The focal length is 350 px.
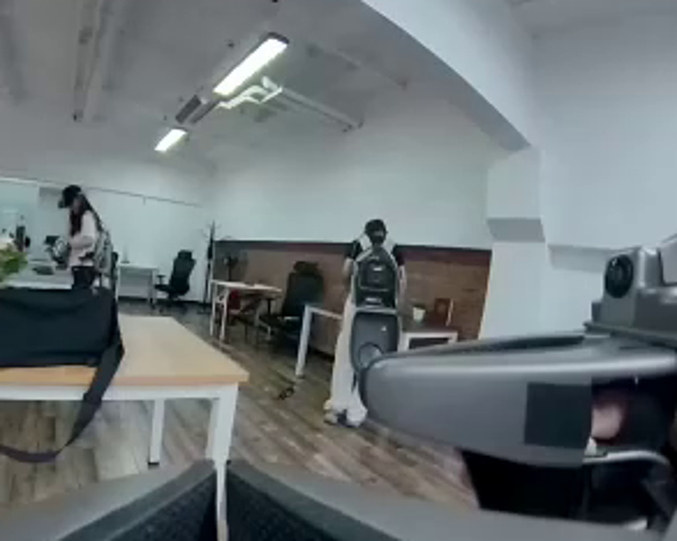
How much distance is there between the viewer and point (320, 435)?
7.265ft

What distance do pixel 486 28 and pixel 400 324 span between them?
1960 millimetres

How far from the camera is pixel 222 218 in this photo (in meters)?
5.82

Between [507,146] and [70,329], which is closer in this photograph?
[70,329]

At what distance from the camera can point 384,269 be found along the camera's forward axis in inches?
93.57

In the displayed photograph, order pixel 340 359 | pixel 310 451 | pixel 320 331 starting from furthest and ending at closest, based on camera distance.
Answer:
pixel 320 331 > pixel 340 359 > pixel 310 451

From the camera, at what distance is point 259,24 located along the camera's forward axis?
3007mm

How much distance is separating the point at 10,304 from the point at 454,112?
11.682ft

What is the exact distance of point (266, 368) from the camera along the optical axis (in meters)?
3.42

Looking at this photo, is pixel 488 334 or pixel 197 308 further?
pixel 197 308

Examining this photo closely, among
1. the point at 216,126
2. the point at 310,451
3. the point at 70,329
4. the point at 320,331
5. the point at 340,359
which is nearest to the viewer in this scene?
the point at 70,329

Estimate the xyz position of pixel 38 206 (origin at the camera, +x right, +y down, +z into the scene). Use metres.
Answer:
(-4.965, -1.225, 4.408)

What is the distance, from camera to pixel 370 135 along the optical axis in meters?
3.90

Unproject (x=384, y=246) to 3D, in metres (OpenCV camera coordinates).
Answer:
(0.323, -0.169, 2.533)

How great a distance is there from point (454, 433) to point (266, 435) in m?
2.22

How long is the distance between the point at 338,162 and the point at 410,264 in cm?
158.0

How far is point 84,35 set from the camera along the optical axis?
272.6 centimetres

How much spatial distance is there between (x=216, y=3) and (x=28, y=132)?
426.4 centimetres

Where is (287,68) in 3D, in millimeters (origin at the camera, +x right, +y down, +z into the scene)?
(-433, -2208, 3557)

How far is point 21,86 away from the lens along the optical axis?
11.933ft

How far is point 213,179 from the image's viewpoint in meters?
6.06

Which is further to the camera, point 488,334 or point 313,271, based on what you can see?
point 313,271

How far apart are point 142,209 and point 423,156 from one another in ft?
14.71
